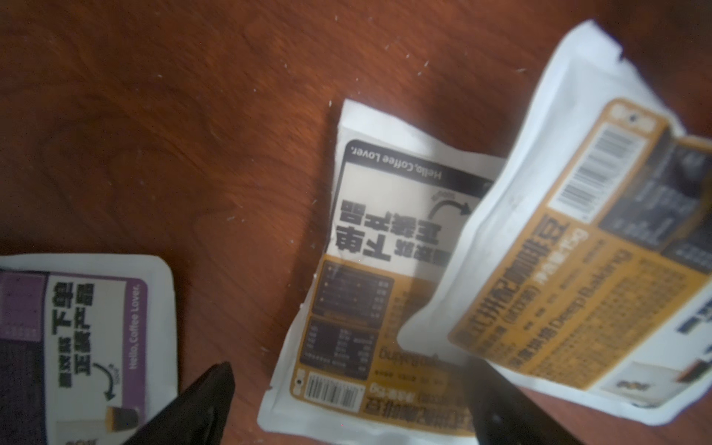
How far from the camera would you say pixel (388,33) is, in millimetres? No need to be exact.
Answer: 100 millimetres
How far does pixel (218,168) sit from pixel (450,342), in millimetres? No need to be exact.
Answer: 117 millimetres
Quick one: depth of pixel (218,168), in millimetres? No need to be exact.
Answer: 109 millimetres
Distance of pixel (86,315) from the lens, in millimetres? No need to be exact.
Answer: 108 millimetres
